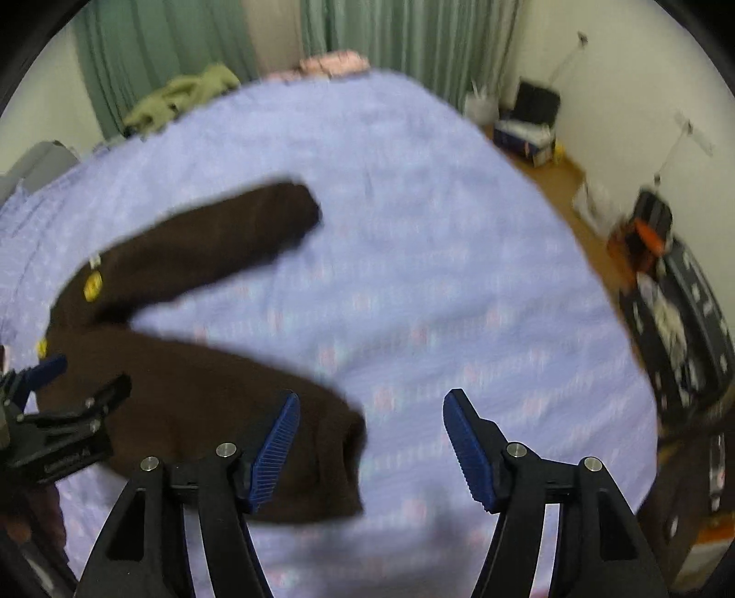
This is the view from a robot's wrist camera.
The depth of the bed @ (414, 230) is 35.7 cm.
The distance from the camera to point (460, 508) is 18.9 cm.
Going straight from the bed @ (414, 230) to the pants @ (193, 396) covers 31.6 cm.
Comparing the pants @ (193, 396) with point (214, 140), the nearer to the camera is the pants @ (193, 396).
